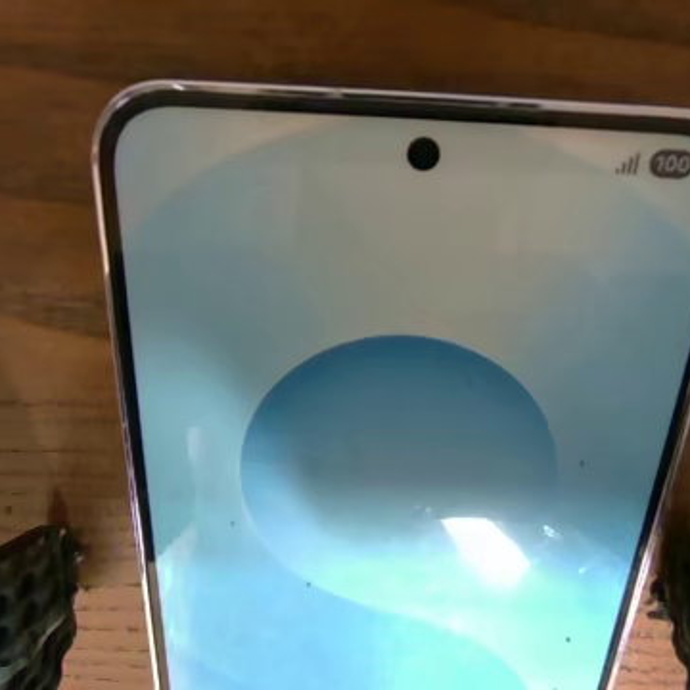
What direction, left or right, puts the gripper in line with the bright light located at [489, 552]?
right
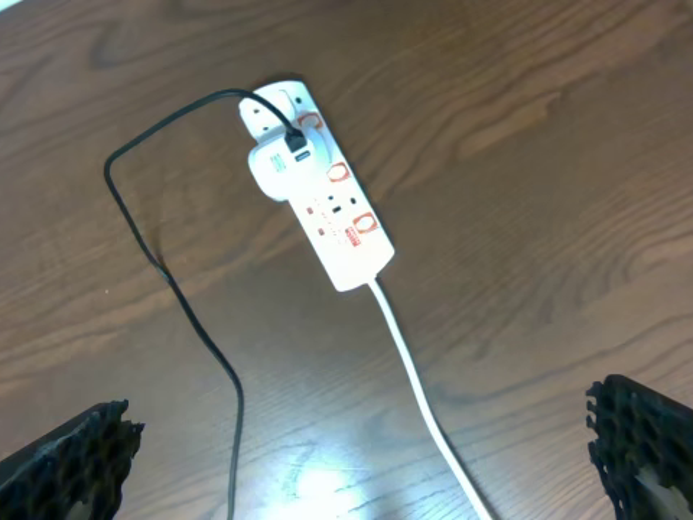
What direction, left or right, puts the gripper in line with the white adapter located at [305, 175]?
left
